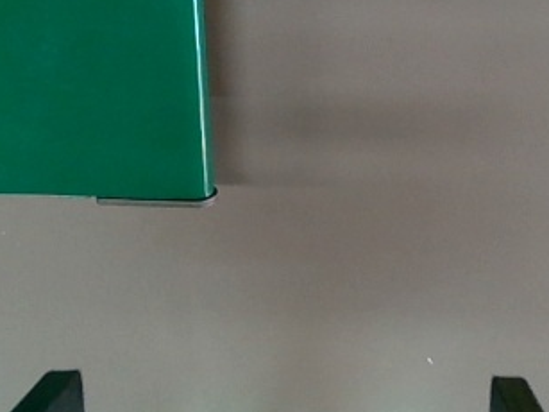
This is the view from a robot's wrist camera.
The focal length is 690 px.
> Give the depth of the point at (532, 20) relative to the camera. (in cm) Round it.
Somewhere near 47cm.
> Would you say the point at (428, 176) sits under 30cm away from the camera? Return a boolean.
false
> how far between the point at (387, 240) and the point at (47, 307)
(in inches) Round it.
The distance is about 12in.
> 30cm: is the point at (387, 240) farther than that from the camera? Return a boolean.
true
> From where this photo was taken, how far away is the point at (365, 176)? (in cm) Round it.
That's 54cm.
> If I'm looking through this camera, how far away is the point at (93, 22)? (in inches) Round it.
Approximately 17in.
